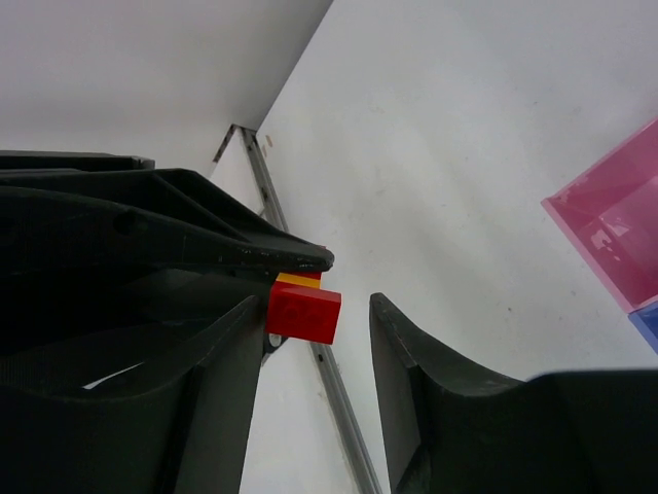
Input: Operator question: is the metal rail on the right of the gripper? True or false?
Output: True
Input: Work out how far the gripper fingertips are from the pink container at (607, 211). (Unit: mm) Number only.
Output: 227
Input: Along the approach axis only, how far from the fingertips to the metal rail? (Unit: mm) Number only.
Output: 36
